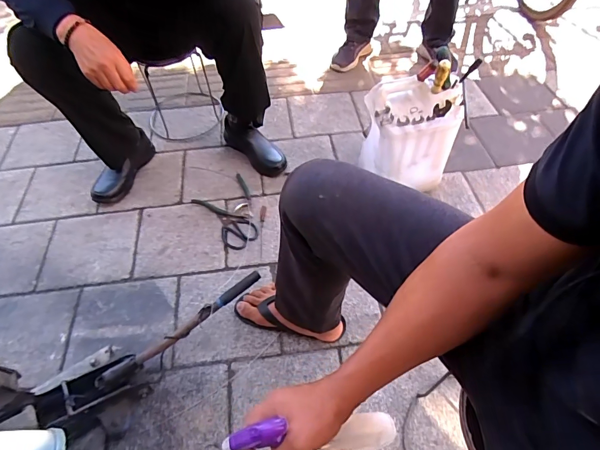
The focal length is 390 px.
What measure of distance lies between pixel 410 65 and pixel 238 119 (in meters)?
0.85

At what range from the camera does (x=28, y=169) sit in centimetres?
127.3

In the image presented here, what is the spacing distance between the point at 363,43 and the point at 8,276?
1481 millimetres

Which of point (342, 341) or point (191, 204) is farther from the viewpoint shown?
point (191, 204)

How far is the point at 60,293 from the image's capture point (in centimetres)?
99.7

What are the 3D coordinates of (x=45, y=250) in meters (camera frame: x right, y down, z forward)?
(-0.712, 0.070, 1.081)

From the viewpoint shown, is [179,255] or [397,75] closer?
[179,255]

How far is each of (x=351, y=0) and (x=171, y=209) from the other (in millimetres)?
1009

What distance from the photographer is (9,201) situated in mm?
1194

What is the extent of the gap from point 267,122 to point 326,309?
2.815ft

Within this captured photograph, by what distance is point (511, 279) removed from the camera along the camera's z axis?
36.5 centimetres

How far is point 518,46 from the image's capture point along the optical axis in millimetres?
1658

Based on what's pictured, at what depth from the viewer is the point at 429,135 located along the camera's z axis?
0.96m

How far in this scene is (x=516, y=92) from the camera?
1.46 m

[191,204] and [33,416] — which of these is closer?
[33,416]

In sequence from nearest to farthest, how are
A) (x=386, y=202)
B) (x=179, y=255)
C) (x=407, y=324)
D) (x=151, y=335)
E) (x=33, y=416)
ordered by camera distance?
(x=407, y=324), (x=386, y=202), (x=33, y=416), (x=151, y=335), (x=179, y=255)

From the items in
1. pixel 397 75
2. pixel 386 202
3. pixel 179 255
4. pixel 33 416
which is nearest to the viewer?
pixel 386 202

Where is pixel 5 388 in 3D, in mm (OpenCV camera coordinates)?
(-474, 262, 622)

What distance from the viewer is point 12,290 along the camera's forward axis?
1.01 meters

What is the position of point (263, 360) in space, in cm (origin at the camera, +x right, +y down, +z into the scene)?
(-8.3, 30.9, 88.2)

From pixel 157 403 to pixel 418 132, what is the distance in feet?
2.83

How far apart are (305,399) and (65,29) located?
0.82 meters

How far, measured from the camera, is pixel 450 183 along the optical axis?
3.884 ft
